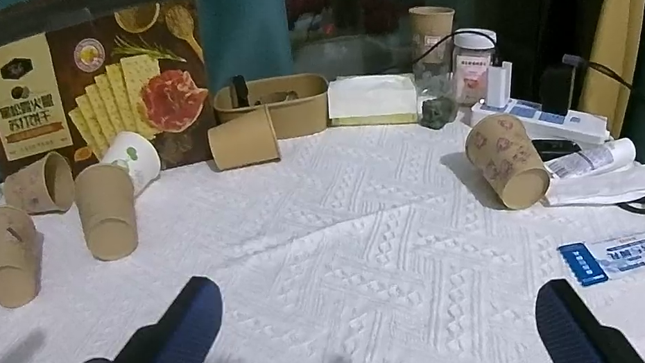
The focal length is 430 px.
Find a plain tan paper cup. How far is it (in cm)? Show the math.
Location: (244, 140)
Endpoints: (236, 117), (249, 164)
Span in the image = sqrt((249 - 236)^2 + (164 - 117)^2) = 49 px
Actual span ≈ 6.0 cm
Depth = focal length * actual span / span in the image = 430 * 6.0 / 49 = 52.7 cm
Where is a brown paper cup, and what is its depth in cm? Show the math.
Location: (499, 146)
Endpoints: (480, 122), (540, 198)
Span in the image = sqrt((540 - 480)^2 + (198 - 122)^2) = 97 px
Actual span ≈ 10.1 cm
Depth = focal length * actual span / span in the image = 430 * 10.1 / 97 = 44.8 cm
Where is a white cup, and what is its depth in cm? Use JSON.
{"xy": [132, 153], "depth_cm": 44.3}
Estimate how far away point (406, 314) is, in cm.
30.9
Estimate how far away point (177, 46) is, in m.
0.47
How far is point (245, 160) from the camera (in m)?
0.51
